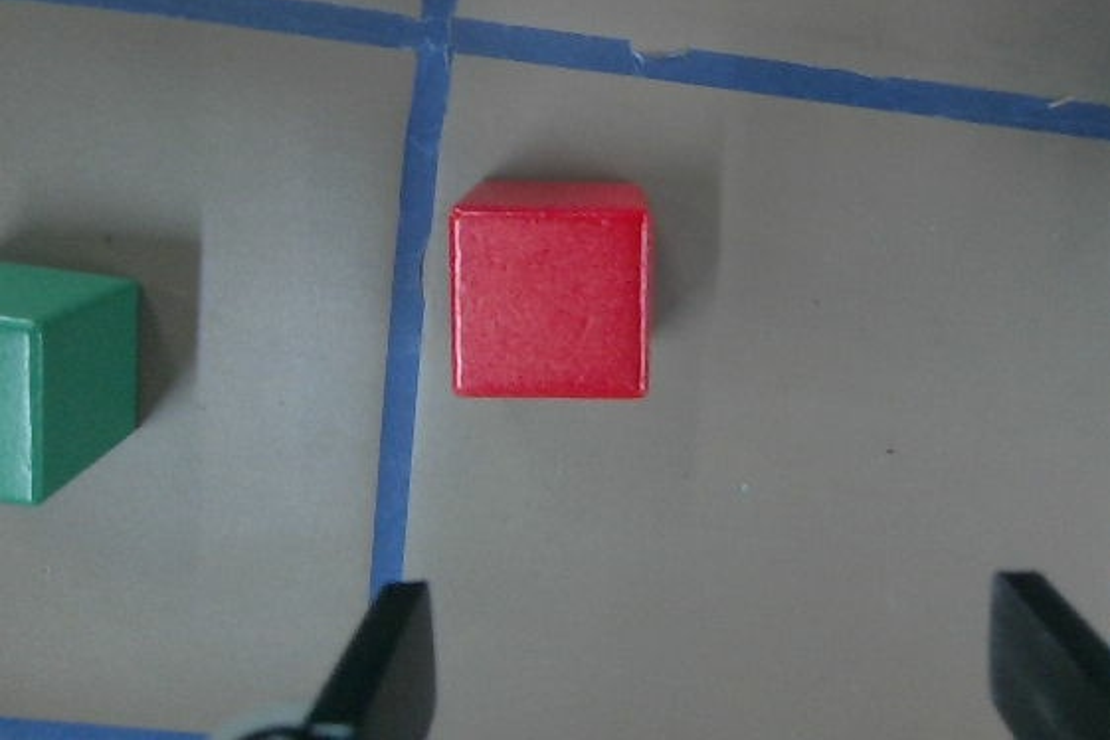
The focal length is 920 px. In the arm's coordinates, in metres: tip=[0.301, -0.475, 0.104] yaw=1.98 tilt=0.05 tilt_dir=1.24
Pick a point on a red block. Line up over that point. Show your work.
Red block: pixel (547, 256)
Spot straight below the gripper: (662, 393)
Gap right in the image ≈ -0.030 m
Gap up in the image ≈ 0.051 m
Image right, in the arm's axes = (cos(yaw), sin(yaw)) = (cos(1.98), sin(1.98)) = (-0.398, 0.917)
Image up, in the arm's axes = (-sin(yaw), cos(yaw)) = (-0.917, -0.398)
Move = gap right × image right + gap up × image up = -0.030 × (-0.398, 0.917) + 0.051 × (-0.917, -0.398) = (-0.035, -0.048) m
Goal = tip + move = (0.301, -0.475) + (-0.035, -0.048) = (0.266, -0.523) m
Distance to move = √((-0.035)² + (-0.048)²) = 0.059 m
Lined up already (within 0.02 m)? 0.059 ≥ 0.02, so no
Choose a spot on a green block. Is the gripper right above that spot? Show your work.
Green block: pixel (68, 323)
Spot straight below the gripper: (662, 393)
Gap right in the image ≈ -0.156 m
Gap up in the image ≈ 0.035 m
Image right, in the arm's axes = (cos(yaw), sin(yaw)) = (cos(1.98), sin(1.98)) = (-0.398, 0.917)
Image up, in the arm's axes = (-sin(yaw), cos(yaw)) = (-0.917, -0.398)
Move = gap right × image right + gap up × image up = -0.156 × (-0.398, 0.917) + 0.035 × (-0.917, -0.398) = (0.030, -0.157) m
Goal = tip + move = (0.301, -0.475) + (0.030, -0.157) = (0.331, -0.632) m
Distance to move = √(0.030² + (-0.157)²) = 0.160 m
Lined up (within 0.02 m)? 0.160 ≥ 0.02, so no
